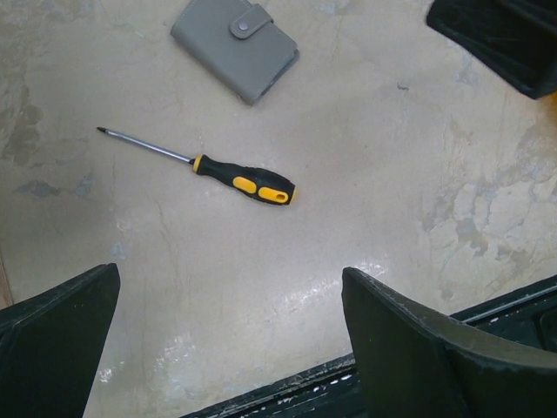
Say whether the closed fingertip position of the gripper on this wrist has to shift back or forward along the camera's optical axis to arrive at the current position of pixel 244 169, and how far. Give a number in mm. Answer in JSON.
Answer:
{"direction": "forward", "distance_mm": 212}

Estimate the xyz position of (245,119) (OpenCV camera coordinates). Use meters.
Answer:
(-0.034, -0.091, 0.380)

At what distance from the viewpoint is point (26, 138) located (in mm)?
335

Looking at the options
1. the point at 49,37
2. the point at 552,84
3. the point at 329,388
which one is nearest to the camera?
the point at 552,84

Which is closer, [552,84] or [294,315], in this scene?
[552,84]

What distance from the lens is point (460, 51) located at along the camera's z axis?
43.0 centimetres

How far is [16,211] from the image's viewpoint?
0.334 meters

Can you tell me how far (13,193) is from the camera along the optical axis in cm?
33.3

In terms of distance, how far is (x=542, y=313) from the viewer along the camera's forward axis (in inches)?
17.46

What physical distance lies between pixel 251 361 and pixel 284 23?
1.153 feet

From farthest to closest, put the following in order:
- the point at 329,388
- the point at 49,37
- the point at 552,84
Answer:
the point at 329,388, the point at 49,37, the point at 552,84

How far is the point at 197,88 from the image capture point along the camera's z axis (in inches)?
14.54

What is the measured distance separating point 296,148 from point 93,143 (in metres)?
0.201

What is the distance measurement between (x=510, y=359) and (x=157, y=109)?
0.357 m

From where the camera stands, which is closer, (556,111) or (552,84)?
(552,84)

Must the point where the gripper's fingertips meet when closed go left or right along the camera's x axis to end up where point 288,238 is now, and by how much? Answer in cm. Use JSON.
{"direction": "right", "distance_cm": 2.9}

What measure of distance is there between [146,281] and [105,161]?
0.407 feet

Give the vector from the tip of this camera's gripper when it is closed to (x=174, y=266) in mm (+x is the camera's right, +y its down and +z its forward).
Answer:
(-84, 31, 219)

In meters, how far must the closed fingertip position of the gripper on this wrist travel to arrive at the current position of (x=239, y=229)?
0.233

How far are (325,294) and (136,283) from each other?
0.640 feet

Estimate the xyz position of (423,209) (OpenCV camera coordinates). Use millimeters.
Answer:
(157, 1, 422)

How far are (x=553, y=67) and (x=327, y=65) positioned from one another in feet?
0.861

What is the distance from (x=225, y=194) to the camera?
0.376 meters

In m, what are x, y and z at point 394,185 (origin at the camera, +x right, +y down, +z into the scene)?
(0.124, -0.025, 0.414)

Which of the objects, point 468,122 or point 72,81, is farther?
point 468,122

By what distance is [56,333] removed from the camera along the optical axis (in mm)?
93

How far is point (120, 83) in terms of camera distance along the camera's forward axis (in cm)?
35.3
